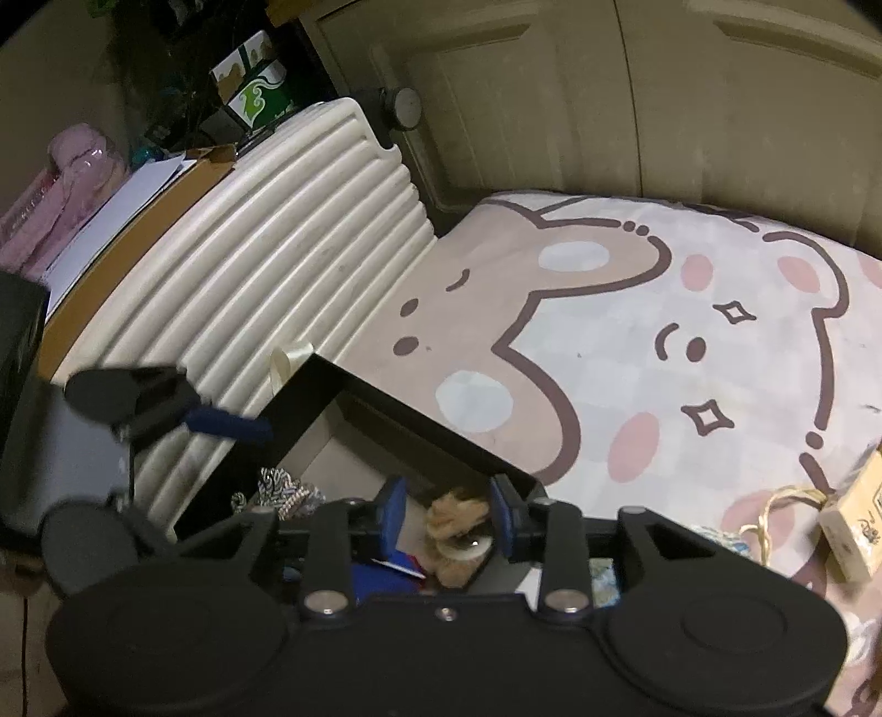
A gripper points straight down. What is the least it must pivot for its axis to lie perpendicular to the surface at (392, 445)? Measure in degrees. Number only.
12

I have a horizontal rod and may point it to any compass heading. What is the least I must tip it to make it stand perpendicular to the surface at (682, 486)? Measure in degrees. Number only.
90

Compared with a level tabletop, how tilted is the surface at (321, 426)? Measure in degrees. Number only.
83

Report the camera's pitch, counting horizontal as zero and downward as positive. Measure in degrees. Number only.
45

